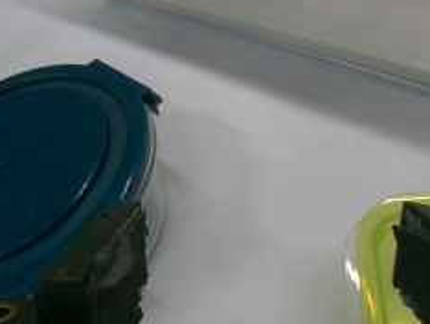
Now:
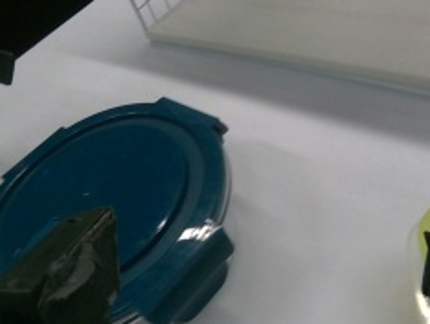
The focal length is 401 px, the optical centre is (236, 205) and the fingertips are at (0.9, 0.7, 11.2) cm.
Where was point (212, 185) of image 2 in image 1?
[132, 158]
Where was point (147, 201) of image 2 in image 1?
[64, 172]
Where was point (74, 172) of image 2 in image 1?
out of view
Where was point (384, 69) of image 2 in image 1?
[347, 47]
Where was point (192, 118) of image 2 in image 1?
[122, 86]
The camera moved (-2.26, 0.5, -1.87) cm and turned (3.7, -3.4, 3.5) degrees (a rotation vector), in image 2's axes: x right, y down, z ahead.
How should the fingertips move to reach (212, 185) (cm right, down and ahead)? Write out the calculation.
In image 1: (132, 158)
Lens distortion: small
Without the rotation = (132, 158) rotated by (-3.7, 3.4, -3.5) degrees = (156, 190)
Disparity in x = 156 − 212 = -56 px
Pixels from centre = 156 − 236 = -80 px
Depth = (focal length × move right − pixels from centre × move ahead) ÷ disparity = (401 × (-2.26) − (-80) × (-1.87)) ÷ (-56) = (-906.26 − 149.6) ÷ (-56) = -1055.86 ÷ (-56) = 18.9 cm
Right of the camera = (x − centre x) × depth ÷ focal length = (212 − 236) × 18.9 ÷ 401 = -1.1 cm
Down from the camera = (y − centre y) × depth ÷ focal length = (185 − 205) × 18.9 ÷ 401 = -0.9 cm
From the fingertips = (right, down, depth) − fingertips = (-1.1, -0.9, 18.9) − (0.9, 0.7, 11.2) = (-2.0, -1.6, 7.7) cm
Between the fingers? no
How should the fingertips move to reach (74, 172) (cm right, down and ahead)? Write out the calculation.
In image 1: out of view, so can't triangulate
Depth by eye ≈ 22.6 cm
Right of the camera = (x − centre x) × depth ÷ focal length = (74 − 236) × 22.6 ÷ 401 = -9.1 cm
Down from the camera = (y − centre y) × depth ÷ focal length = (172 − 205) × 22.6 ÷ 401 = -1.9 cm
From the fingertips = (right, down, depth) − fingertips = (-9.1, -1.9, 22.6) − (0.9, 0.7, 11.2) = (-10.0, -2.6, 11.4) cm
Between the fingers? no
